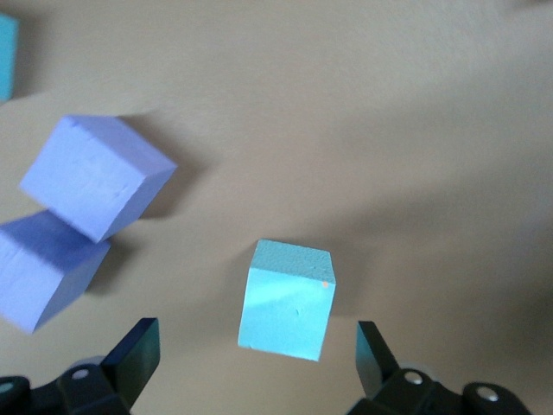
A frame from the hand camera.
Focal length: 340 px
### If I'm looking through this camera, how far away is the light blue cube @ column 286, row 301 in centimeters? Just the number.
22.5

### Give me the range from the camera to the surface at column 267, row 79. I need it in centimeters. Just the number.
24.7

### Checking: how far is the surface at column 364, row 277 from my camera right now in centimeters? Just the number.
28.0

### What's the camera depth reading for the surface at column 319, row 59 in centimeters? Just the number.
24.2

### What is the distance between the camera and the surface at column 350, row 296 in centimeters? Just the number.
28.5

